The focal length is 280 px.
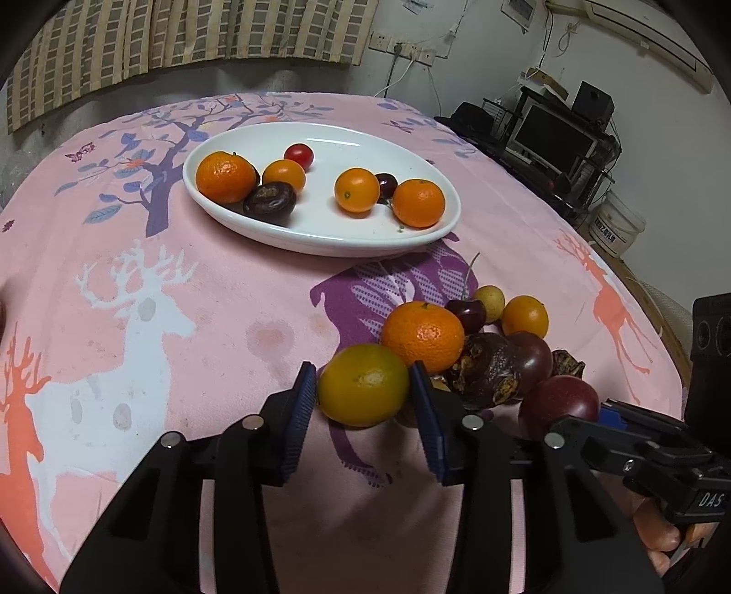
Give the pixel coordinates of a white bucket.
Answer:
(615,226)

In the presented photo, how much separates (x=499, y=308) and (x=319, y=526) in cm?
17.0

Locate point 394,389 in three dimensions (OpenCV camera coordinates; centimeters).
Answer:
(1.4, 3.7, 11.3)

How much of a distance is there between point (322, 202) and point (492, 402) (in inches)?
7.83

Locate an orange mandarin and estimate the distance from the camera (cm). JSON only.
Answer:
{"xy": [423, 336], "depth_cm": 13.0}

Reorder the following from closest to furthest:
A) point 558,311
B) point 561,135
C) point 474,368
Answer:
1. point 474,368
2. point 558,311
3. point 561,135

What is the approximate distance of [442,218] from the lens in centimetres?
22.8

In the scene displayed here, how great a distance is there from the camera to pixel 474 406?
0.13 m

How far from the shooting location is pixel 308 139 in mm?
303

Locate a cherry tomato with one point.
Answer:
(298, 154)

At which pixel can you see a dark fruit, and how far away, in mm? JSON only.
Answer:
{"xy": [270, 200], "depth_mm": 173}

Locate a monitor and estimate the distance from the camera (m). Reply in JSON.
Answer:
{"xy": [555, 137], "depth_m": 1.002}

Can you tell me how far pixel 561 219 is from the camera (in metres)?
0.39

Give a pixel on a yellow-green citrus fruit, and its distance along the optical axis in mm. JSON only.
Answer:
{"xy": [363, 385], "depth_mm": 109}

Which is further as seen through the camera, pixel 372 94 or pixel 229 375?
pixel 372 94

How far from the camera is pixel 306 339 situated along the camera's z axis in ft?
0.49

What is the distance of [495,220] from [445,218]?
4.75 inches

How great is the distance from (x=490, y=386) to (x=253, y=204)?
7.07 inches

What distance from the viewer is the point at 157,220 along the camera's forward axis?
17.9cm

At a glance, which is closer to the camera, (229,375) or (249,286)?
(229,375)

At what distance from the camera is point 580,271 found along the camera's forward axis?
0.28 meters

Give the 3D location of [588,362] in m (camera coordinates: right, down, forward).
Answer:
(0.201, 0.054, 0.186)

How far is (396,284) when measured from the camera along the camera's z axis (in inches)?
7.59
